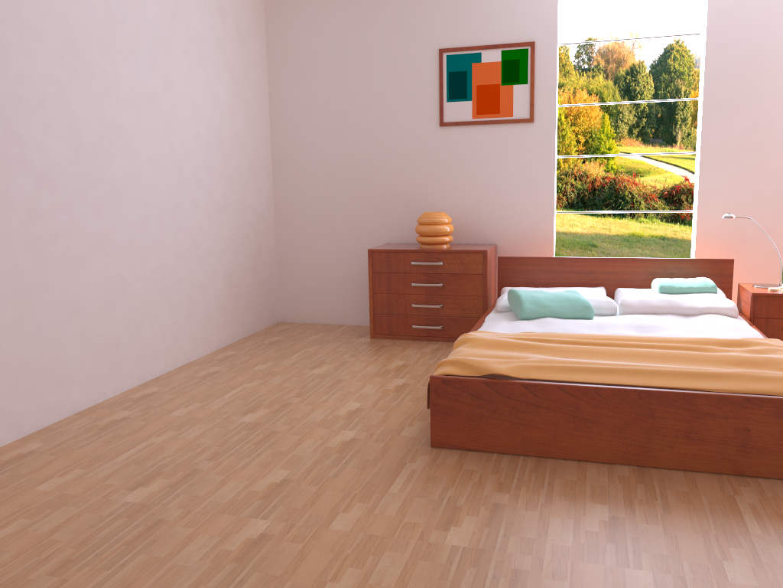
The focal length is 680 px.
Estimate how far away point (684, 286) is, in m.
3.933
